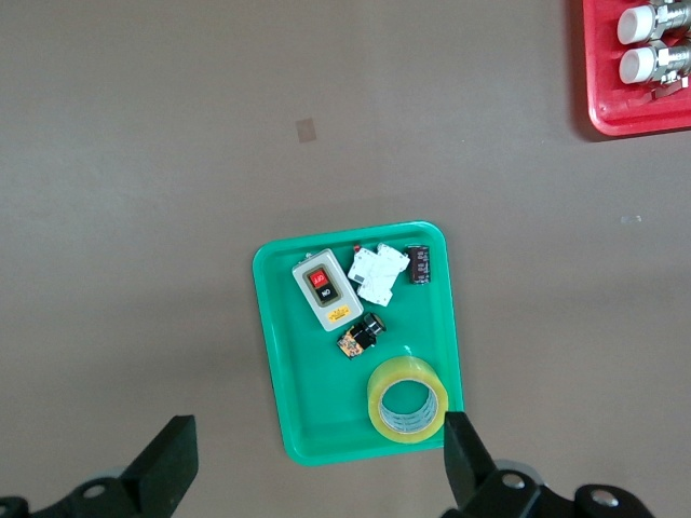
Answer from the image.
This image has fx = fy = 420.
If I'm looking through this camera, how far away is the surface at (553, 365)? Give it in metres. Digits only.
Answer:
0.620
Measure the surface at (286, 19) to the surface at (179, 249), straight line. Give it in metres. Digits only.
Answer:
0.341
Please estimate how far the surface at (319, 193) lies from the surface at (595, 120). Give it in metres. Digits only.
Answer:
0.384
